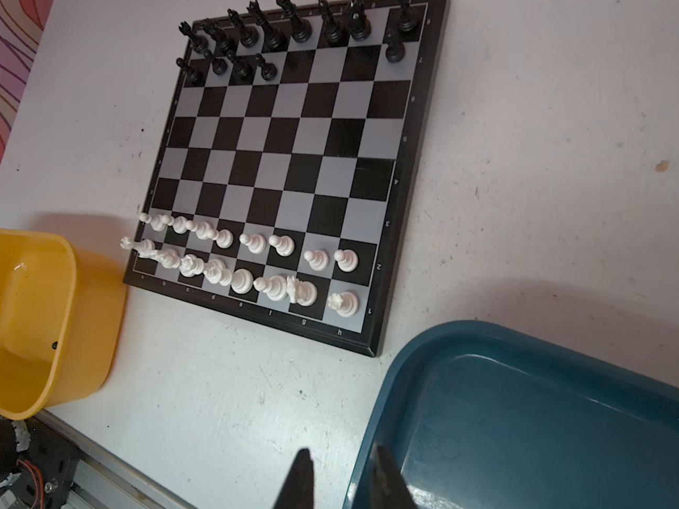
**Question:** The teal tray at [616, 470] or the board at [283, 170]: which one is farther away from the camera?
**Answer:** The board.

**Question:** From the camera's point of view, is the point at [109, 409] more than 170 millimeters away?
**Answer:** Yes.

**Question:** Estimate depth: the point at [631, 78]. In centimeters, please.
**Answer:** 24.5 centimeters.

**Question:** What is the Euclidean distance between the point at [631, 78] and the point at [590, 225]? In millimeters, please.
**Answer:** 100 millimeters.

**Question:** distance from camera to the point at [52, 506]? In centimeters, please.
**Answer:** 35.3 centimeters.

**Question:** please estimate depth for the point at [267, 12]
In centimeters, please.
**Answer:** 36.4 centimeters.

